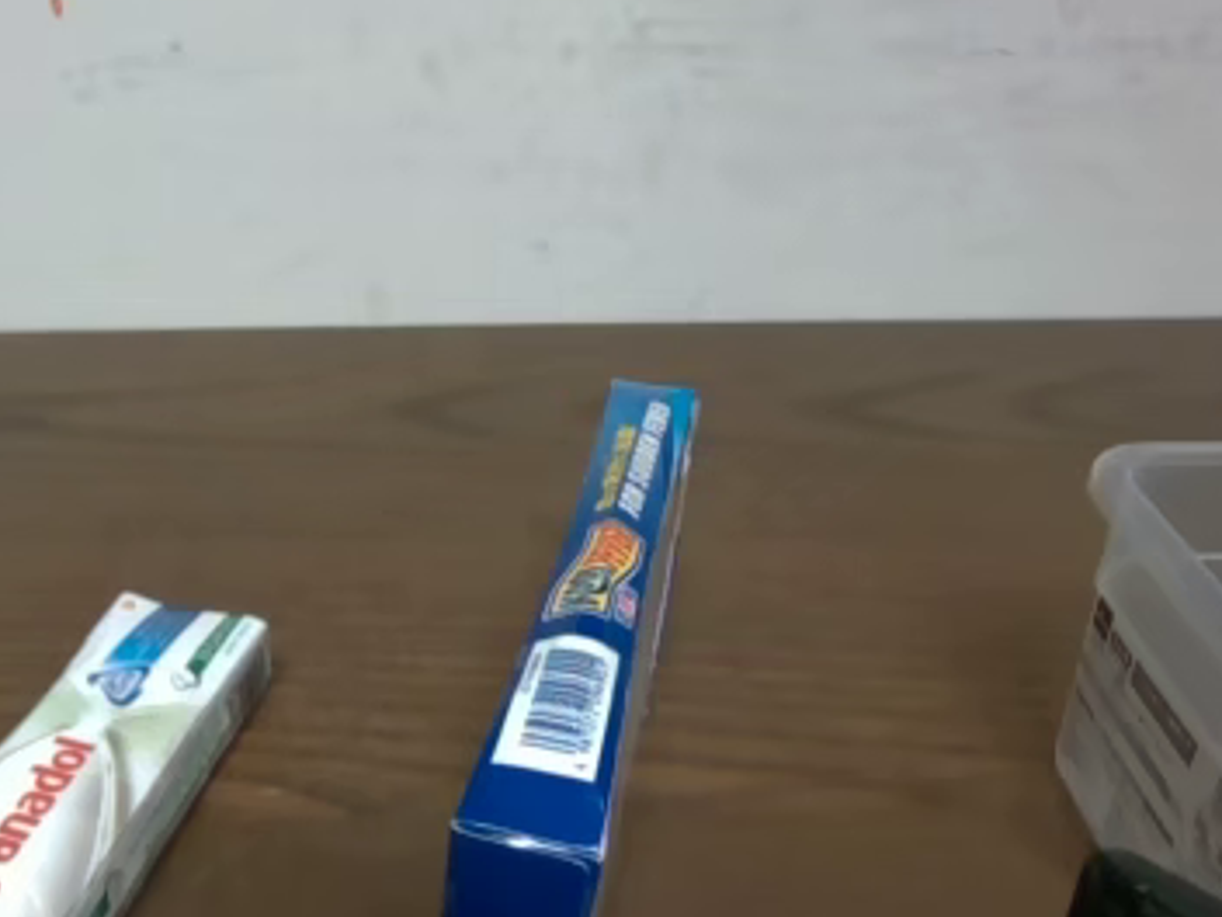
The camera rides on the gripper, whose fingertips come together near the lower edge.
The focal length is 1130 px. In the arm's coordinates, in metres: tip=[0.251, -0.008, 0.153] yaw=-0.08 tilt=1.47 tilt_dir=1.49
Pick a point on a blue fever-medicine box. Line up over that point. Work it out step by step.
Blue fever-medicine box: at (536, 821)
Where the gripper would land: below the image
Gap right in the image ≈ 0.008 m
Gap up in the image ≈ 0.069 m
Image right, in the arm's axes = (cos(yaw), sin(yaw)) = (cos(-0.08), sin(-0.08)) = (0.997, -0.080)
Image up, in the arm's axes = (-sin(yaw), cos(yaw)) = (0.080, 0.997)
Move = gap right * image right + gap up * image up = 0.008 * (0.997, -0.080) + 0.069 * (0.080, 0.997) = (0.013, 0.068) m
New position = tip + move = (0.251, -0.008) + (0.013, 0.068) = (0.264, 0.060) m
Length of the move = sqrt(0.013^2 + 0.068^2) = 0.069 m
Lined up to begin with (within 0.02 m)? 0.069 >= 0.02, so no
